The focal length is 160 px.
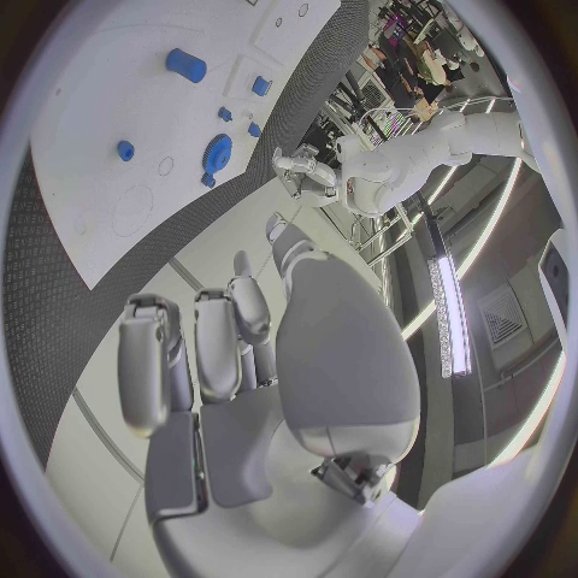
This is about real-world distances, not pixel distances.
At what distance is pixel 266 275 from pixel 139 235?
1.052 m

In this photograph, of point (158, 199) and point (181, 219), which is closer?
point (158, 199)

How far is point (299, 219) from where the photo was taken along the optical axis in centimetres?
130.4

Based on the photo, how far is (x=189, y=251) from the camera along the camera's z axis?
3.338 feet

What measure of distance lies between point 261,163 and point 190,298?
831 millimetres

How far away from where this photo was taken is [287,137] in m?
0.468

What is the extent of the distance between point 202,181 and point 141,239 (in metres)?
0.133

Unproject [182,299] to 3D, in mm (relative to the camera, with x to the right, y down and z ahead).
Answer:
(-664, 54, 954)

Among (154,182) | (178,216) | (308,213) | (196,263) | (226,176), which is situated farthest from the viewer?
(308,213)

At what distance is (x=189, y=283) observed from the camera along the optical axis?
0.993 meters

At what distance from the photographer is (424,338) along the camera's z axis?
5.517 feet

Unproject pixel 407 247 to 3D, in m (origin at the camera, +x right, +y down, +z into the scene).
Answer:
(2.479, -0.663, 2.626)

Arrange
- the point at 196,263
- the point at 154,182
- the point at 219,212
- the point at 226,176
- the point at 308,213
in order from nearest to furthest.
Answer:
the point at 154,182 < the point at 226,176 < the point at 219,212 < the point at 196,263 < the point at 308,213

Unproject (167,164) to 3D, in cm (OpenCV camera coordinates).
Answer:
(-14.9, -13.0, 15.5)

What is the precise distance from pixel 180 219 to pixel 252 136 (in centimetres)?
21.0

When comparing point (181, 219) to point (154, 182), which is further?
point (181, 219)

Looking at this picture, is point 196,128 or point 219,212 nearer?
point 196,128

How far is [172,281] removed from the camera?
3.033 ft

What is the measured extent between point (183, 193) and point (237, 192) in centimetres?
25.4

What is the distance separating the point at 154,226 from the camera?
8.14 inches

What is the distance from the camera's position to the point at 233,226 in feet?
3.681

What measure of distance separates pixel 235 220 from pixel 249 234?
0.134m

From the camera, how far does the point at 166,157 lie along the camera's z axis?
146 mm
